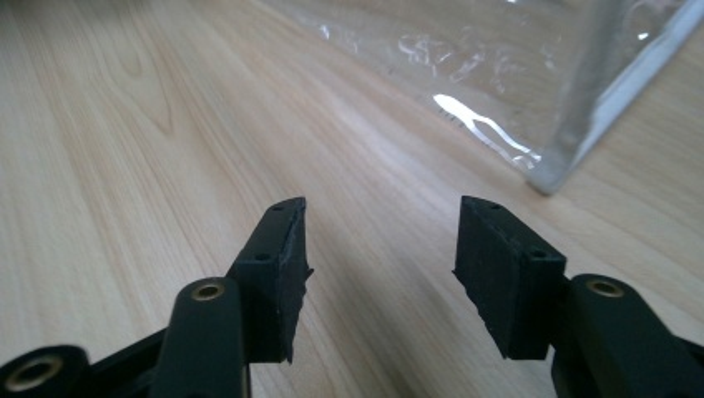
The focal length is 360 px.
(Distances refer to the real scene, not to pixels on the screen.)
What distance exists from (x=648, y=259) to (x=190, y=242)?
6.36 inches

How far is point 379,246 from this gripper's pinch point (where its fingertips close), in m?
0.020

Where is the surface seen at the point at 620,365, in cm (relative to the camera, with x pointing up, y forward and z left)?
(-2.3, 4.9, -3.7)

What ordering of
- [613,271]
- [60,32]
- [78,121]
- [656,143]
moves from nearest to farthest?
[613,271]
[656,143]
[78,121]
[60,32]

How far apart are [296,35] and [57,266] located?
150 millimetres

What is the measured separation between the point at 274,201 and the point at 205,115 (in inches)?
2.39

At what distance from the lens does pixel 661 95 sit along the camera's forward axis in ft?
0.515

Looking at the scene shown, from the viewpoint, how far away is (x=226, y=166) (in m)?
0.151

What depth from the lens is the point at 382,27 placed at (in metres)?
0.192

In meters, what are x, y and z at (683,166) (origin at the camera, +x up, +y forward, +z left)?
(0.013, 0.139, -0.129)

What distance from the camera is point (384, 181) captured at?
0.143 metres

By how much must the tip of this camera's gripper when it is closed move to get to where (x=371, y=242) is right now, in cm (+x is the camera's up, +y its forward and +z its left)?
(-0.9, 1.8, 0.2)

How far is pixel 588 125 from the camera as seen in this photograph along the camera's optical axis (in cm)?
15.1

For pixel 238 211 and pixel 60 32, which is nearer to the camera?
pixel 238 211

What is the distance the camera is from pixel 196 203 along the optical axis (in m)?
0.143

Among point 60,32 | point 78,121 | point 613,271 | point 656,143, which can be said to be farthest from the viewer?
point 60,32

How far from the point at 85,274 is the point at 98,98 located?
9.5 cm

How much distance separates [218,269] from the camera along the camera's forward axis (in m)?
0.129

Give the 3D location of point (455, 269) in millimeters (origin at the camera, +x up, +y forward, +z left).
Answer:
(-24, 120, -35)

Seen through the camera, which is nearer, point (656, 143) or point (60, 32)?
point (656, 143)

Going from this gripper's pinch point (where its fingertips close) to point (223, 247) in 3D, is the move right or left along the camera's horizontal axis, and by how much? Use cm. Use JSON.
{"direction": "left", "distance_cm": 5.6}

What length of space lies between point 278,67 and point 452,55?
0.087 m

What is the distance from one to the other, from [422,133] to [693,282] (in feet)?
0.344

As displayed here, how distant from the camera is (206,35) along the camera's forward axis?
199mm

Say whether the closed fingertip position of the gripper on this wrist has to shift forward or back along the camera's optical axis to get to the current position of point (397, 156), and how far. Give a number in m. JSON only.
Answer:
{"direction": "forward", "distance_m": 0.036}

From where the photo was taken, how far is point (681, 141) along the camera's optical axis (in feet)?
0.474
